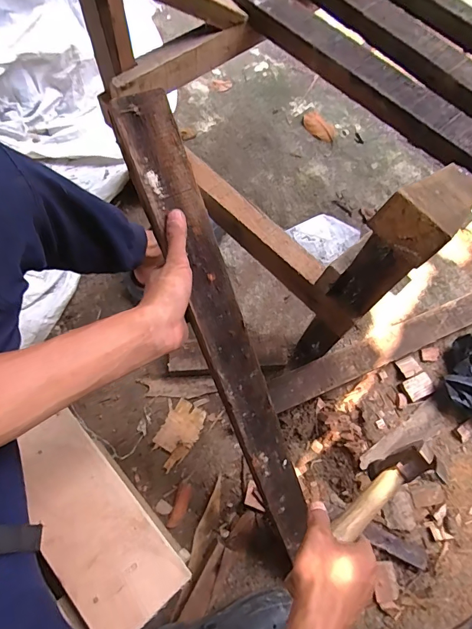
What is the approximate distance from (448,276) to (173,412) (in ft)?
2.20

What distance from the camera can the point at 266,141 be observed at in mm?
1004

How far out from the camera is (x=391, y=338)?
784 millimetres

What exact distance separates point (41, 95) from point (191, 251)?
0.76 metres

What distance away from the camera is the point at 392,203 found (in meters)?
0.32

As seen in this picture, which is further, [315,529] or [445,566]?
[445,566]

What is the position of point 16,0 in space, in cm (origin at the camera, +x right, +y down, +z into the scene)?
(-51.2, -73.1, 91.5)

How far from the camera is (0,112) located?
0.89 metres

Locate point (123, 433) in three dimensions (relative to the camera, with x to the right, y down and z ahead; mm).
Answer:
(-219, 231, 765)

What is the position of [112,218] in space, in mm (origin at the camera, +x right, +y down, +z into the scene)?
(-174, -136, 554)

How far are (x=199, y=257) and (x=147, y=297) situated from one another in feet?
0.27

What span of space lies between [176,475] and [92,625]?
0.970 ft

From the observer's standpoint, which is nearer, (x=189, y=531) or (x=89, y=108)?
(x=189, y=531)

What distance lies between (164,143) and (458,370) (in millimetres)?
683

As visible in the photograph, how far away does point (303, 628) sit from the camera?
11.77 inches

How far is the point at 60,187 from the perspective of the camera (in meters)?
0.42

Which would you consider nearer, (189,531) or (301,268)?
(301,268)

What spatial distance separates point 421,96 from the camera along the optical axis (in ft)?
2.00

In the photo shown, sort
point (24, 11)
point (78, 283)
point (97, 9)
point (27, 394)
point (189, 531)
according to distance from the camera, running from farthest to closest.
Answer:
point (24, 11)
point (78, 283)
point (189, 531)
point (97, 9)
point (27, 394)

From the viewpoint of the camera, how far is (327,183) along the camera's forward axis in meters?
0.97

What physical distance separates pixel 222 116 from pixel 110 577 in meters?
1.00

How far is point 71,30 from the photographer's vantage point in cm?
93.1

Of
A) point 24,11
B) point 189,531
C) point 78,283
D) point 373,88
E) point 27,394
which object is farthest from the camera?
point 24,11
